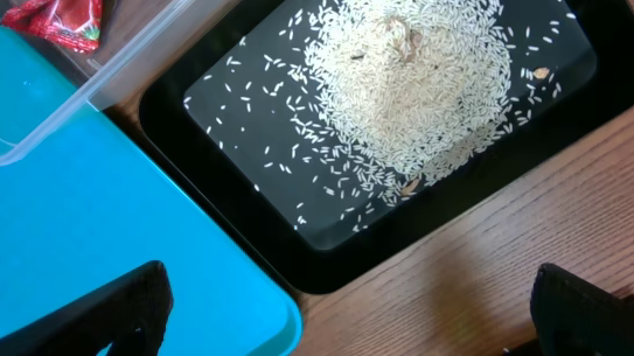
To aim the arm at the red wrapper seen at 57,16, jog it 194 millimetres left and 45 millimetres up.
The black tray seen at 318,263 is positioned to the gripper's left.
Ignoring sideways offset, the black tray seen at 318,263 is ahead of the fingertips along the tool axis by 165 millimetres.
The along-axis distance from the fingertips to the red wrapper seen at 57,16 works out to 187 millimetres.
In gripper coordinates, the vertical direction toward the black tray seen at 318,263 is down.
